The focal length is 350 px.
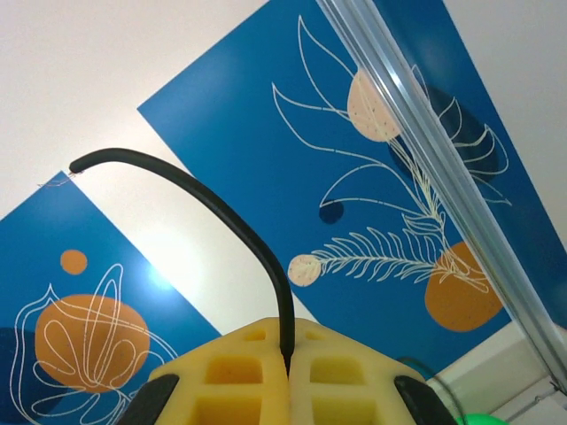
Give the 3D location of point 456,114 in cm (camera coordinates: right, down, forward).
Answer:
(19.9, -11.1, 39.3)

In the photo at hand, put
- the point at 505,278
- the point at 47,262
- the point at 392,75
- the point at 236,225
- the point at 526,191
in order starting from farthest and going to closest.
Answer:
the point at 505,278 > the point at 47,262 > the point at 392,75 > the point at 526,191 > the point at 236,225

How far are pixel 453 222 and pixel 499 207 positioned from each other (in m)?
0.076

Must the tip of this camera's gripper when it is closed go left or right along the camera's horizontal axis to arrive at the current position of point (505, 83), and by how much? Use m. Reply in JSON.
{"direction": "right", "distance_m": 0.201}

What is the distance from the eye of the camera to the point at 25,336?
483 mm

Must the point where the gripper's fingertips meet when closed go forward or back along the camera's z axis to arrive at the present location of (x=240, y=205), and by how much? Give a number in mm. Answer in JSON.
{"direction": "forward", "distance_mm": 377}

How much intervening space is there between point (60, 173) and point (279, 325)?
1.486ft

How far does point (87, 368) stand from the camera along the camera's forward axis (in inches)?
19.94

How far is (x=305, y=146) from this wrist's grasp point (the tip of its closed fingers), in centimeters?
38.7

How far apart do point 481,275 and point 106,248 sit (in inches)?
22.06

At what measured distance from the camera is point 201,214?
1.535ft

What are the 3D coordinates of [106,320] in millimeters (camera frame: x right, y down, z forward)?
(-249, 154, 491)

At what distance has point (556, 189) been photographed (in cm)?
33.4

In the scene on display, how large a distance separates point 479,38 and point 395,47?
109 mm

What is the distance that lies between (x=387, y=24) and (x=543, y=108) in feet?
0.642

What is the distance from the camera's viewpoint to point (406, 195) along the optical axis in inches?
19.54

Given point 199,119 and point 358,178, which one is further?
point 358,178

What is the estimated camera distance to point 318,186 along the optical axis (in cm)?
47.7

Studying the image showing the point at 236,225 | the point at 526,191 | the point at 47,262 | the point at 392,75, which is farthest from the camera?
the point at 47,262

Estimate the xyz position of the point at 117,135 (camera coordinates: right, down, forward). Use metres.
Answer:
(-0.204, -0.095, 0.430)

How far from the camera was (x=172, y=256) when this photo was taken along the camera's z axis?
0.478 metres

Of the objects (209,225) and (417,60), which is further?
(209,225)

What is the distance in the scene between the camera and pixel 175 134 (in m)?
0.437

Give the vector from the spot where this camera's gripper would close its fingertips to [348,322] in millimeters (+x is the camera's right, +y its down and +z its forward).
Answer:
(102, 138, 446)

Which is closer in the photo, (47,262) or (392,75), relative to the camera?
(392,75)

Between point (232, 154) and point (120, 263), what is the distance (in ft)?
0.699

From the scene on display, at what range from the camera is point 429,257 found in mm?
527
